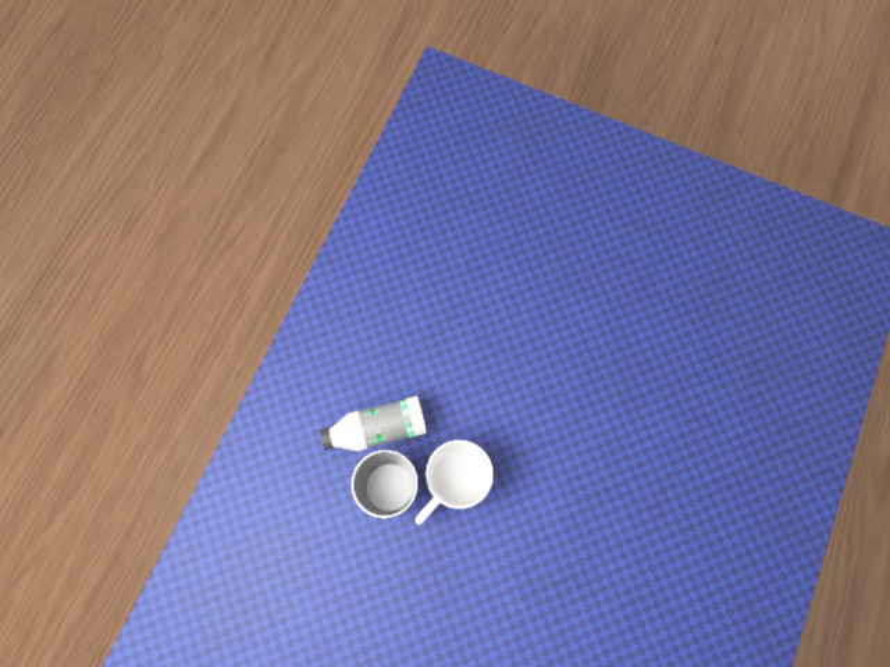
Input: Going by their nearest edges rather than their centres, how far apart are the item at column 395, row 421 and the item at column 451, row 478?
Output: Roughly 3.3 cm
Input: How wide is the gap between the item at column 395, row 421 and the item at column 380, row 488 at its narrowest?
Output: Roughly 2.2 cm
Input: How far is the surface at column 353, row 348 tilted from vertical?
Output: Roughly 90 degrees
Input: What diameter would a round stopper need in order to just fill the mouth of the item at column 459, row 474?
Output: Roughly 8.2 cm
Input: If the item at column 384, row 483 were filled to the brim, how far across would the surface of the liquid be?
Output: Roughly 7.9 cm
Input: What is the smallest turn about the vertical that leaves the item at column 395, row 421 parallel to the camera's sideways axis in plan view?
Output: Roughly 15 degrees
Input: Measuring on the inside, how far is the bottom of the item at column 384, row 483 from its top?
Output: Roughly 10.8 cm
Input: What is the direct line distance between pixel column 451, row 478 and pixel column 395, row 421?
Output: Roughly 11.7 cm
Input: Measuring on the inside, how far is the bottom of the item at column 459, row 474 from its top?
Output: Roughly 7.7 cm
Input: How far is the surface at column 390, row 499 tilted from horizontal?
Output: Roughly 0 degrees
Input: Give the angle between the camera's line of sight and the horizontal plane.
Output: Roughly 75 degrees
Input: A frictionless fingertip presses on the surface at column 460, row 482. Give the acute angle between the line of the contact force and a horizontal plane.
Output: Roughly 90 degrees
